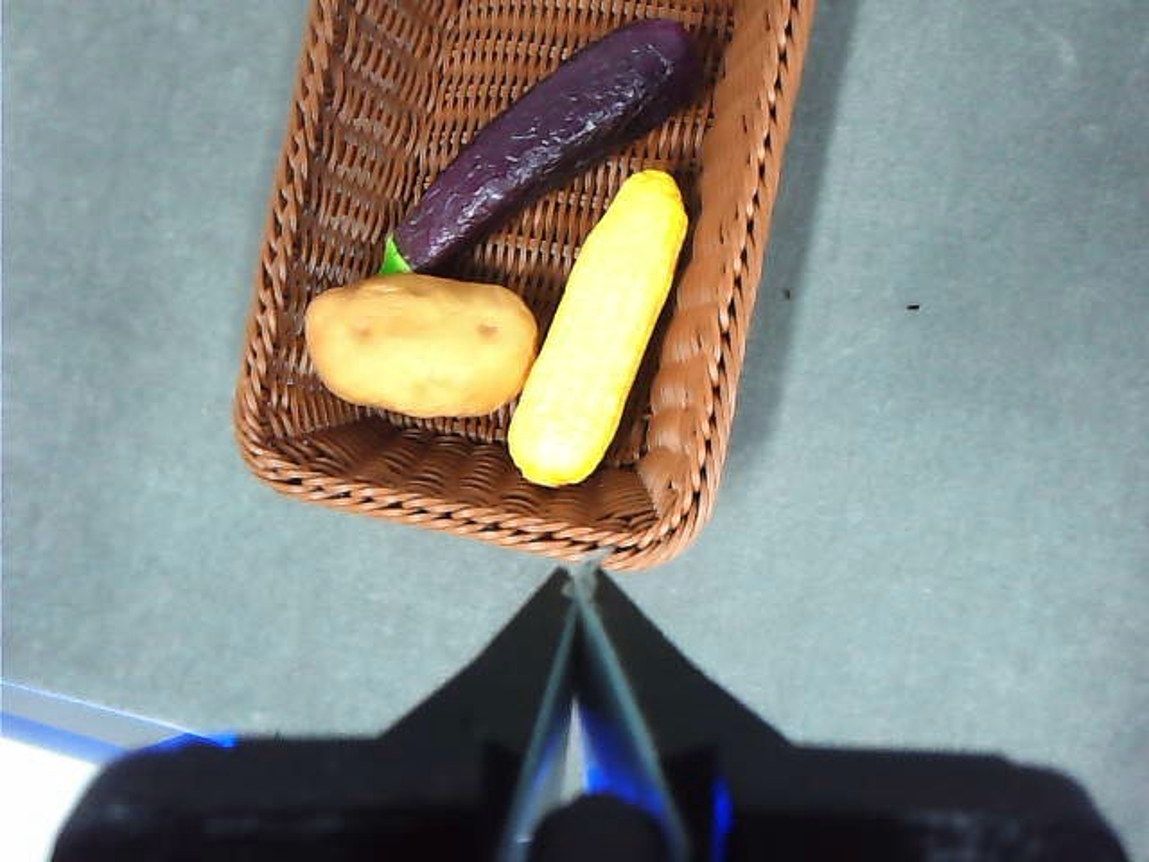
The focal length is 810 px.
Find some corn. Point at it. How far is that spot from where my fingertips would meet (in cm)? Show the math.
Where the fingertips would meet: at (588, 584), depth: about 13.4 cm
Corn: at (602, 327), depth: about 31.5 cm
Ahead = object depth - fingertip depth = 31.5 - 13.4 = 18.1 cm
Right of the fingertips: about 0.5 cm
Down from the fingertips: about -6.5 cm
Total distance = sqrt(ahead^2 + right^2 + down^2) = sqrt(18.1^2 + 0.5^2 + (-6.5)^2) = 19.2 cm
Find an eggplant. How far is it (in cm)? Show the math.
Location: (541, 142)
Edges: (396, 236), (697, 35)
Span in the image = sqrt((697 - 396)^2 + (236 - 35)^2) = 362 px
Real span: about 14.7 cm
Distance = focal length * real span / span in the image = 810 * 14.7 / 362 = 32.9 cm
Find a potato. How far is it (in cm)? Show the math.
Location: (422, 347)
Edges: (306, 330), (532, 361)
Span in the image = sqrt((532 - 306)^2 + (361 - 330)^2) = 228 px
Real span: about 8.9 cm
Distance = focal length * real span / span in the image = 810 * 8.9 / 228 = 31.6 cm
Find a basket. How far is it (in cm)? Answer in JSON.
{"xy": [523, 270], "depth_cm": 36.3}
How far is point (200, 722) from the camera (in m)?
0.39
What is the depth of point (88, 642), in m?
0.40
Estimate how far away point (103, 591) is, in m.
0.40
